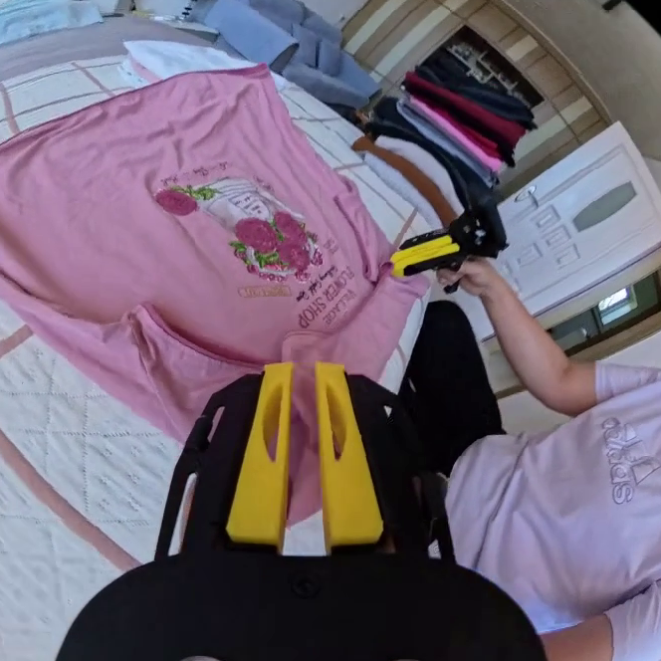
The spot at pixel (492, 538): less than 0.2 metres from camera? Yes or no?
no

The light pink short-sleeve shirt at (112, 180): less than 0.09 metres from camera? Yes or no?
no

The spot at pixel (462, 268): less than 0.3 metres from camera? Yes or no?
no

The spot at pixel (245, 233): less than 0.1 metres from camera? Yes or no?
no

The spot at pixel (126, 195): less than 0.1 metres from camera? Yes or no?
no

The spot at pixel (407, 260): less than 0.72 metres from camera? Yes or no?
yes

